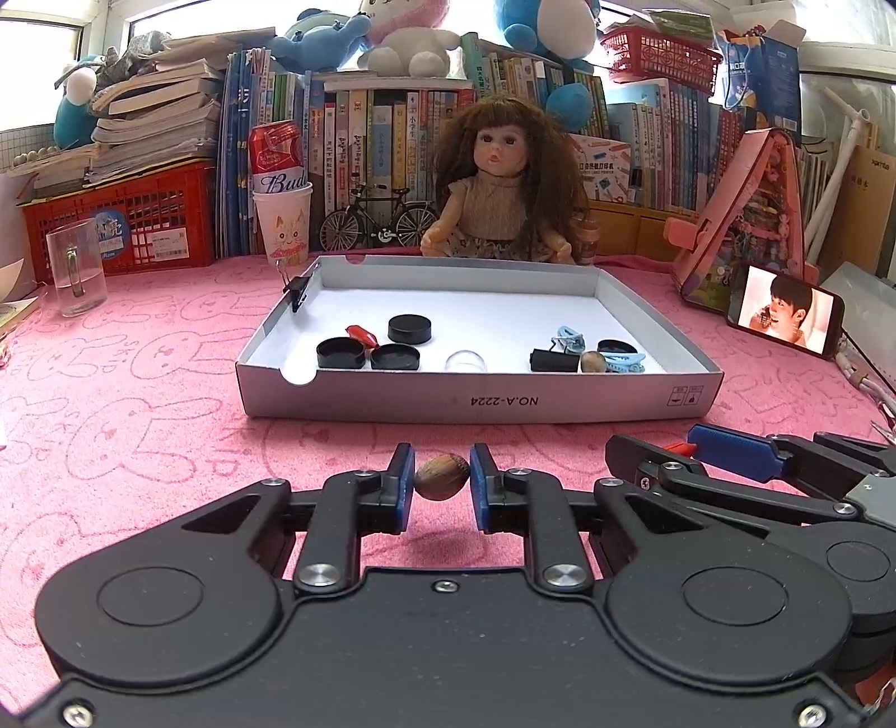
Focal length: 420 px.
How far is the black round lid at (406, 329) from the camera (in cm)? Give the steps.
Real size ≈ 3.2 cm
Opposite edges: (388, 329), (430, 329)
Size in pixels = 430 - 388 = 42 px
Depth = focal length * real size / size in pixels = 420 * 3.2 / 42 = 32.0 cm
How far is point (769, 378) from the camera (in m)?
0.304
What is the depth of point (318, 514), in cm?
7.9
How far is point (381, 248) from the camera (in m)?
0.560
